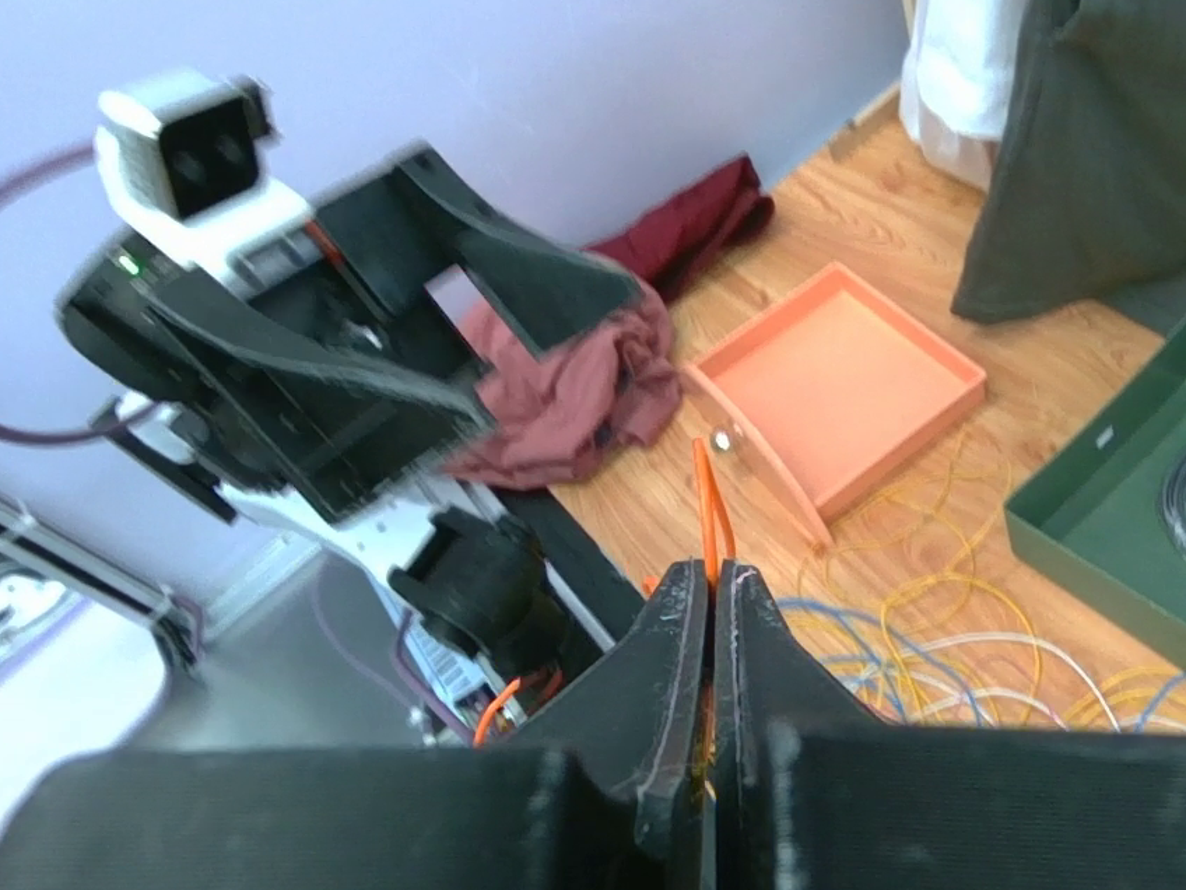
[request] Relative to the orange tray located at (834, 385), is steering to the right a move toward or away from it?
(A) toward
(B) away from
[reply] (A) toward
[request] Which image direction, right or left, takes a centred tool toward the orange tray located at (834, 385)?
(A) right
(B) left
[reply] (A) right
